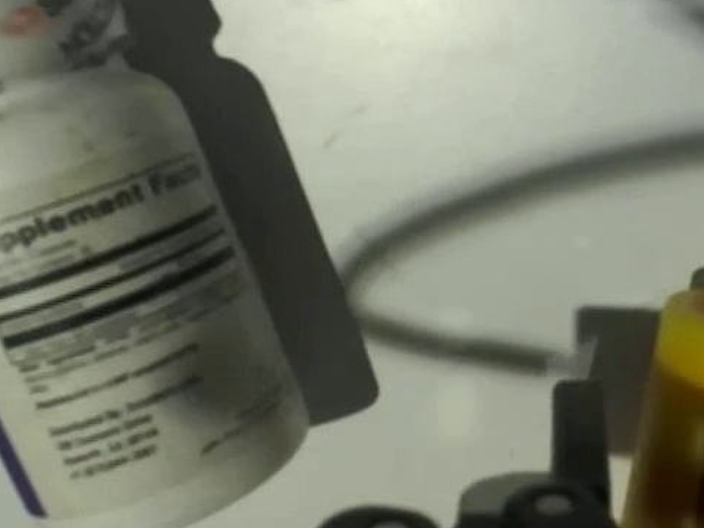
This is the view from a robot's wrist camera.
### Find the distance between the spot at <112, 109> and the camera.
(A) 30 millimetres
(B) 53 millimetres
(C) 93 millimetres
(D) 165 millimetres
D

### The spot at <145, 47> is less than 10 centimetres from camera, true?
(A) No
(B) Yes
A

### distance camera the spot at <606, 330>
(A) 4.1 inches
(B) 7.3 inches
B

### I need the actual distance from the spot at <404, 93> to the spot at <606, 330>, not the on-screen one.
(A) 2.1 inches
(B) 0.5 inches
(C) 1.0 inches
A

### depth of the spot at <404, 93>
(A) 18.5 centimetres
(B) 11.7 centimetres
A

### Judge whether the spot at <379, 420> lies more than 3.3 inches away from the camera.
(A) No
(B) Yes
B

